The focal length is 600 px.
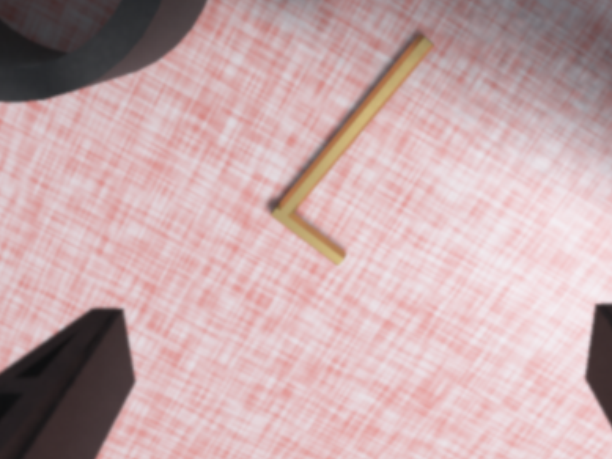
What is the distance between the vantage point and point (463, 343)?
0.232 m

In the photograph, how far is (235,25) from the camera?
196 mm

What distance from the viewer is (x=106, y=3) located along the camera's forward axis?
0.197 m

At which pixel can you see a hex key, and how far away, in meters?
(342, 146), 0.202 meters

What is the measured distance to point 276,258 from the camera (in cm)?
22.5

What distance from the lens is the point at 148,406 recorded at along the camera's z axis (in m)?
0.253

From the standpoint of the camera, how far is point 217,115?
0.207 metres

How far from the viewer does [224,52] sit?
0.654ft

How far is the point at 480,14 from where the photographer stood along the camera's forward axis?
0.188 m
